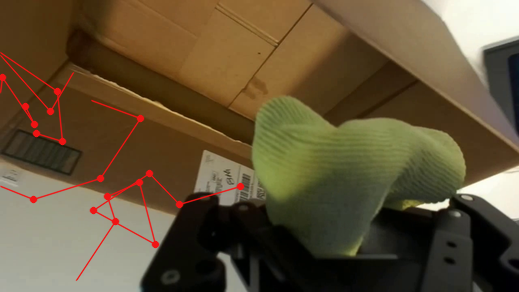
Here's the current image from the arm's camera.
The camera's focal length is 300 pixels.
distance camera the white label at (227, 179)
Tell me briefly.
Around 49.4 centimetres.

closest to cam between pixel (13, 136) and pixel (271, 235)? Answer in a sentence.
It's pixel (271, 235).

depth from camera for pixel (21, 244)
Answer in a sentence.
It's about 91.9 centimetres away.

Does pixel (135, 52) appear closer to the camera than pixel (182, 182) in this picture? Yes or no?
No.

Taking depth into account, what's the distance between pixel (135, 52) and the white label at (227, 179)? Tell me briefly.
~26.9 centimetres

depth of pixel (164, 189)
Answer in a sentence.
That's 41.9 centimetres.

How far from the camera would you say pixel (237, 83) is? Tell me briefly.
56.4 centimetres or so.

